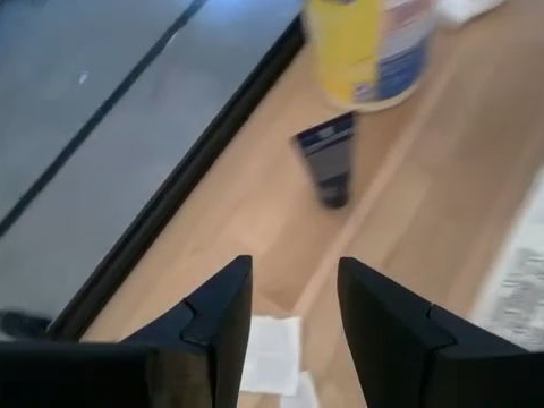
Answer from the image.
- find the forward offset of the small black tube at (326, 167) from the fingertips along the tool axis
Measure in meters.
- Approximately 0.169 m.
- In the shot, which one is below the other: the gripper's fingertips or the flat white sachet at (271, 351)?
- The flat white sachet at (271, 351).
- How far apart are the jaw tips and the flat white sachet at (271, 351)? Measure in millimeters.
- Approximately 194 mm.
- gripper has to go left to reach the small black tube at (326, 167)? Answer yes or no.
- No.
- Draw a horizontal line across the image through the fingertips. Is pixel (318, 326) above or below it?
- Below.
